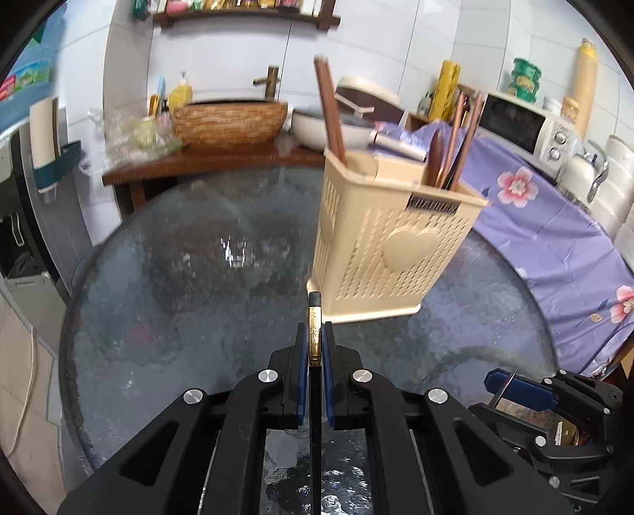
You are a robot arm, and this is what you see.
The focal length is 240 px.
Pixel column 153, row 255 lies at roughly 0.277 m from the camera.
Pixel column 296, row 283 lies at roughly 0.285 m from the camera.
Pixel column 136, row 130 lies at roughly 0.493 m from the camera.
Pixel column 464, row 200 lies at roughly 0.165 m from the camera.
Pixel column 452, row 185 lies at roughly 0.210 m from the camera.
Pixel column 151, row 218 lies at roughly 0.338 m from the camera.
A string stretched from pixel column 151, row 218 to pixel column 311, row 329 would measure 0.371 m.
